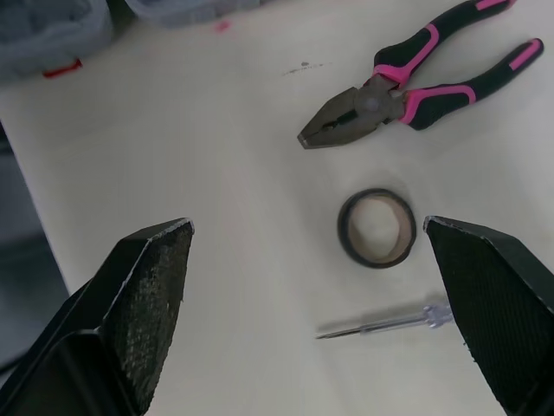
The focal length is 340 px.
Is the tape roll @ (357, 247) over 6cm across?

No.

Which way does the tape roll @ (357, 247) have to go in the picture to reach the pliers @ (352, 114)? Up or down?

Up.

